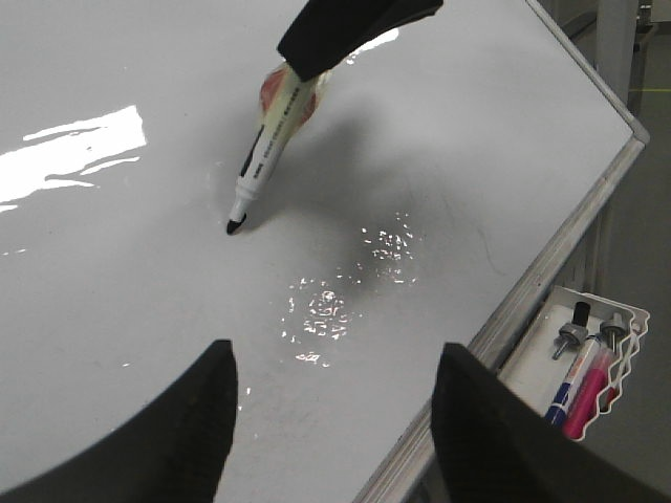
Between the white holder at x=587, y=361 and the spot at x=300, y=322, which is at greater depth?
The white holder at x=587, y=361.
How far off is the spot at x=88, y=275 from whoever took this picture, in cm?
22.7 centimetres.
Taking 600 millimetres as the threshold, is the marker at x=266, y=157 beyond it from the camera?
No.
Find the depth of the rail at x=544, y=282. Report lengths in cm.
38.4 centimetres.
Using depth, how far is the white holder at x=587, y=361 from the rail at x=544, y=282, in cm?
18.8 centimetres.
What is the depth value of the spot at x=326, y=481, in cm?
24.5 centimetres.
